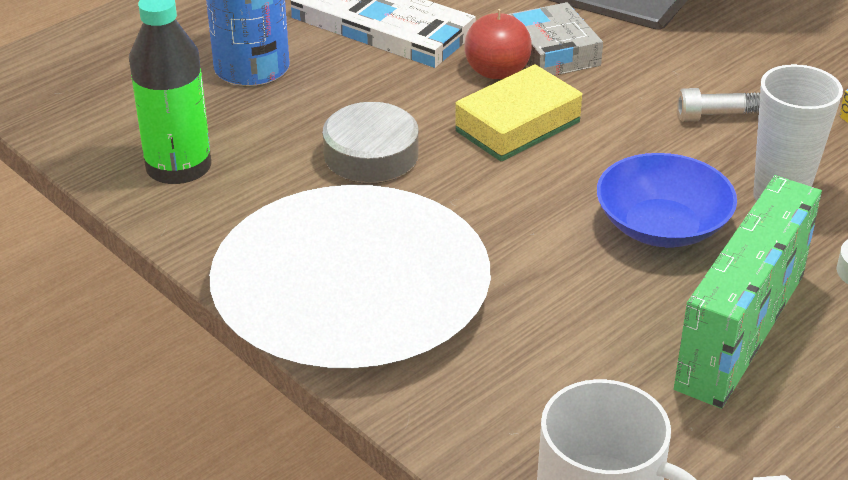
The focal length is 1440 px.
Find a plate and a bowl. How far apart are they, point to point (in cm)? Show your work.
Plate: at (350, 276), depth ≈ 116.7 cm
Bowl: at (666, 199), depth ≈ 124.5 cm
Difference across the image ≈ 27.7 cm
Depth difference = 124.5 - 116.7 = 7.8 cm
Total distance = √(difference across the image² + depth difference²) = √(27.7² + 7.8²) = 28.8 cm
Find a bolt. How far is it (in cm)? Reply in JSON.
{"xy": [714, 104], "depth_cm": 132.8}
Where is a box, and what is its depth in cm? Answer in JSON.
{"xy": [560, 39], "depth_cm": 140.2}
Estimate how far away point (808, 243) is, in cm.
114.2
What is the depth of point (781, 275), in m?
1.086
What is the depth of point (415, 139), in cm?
127.0
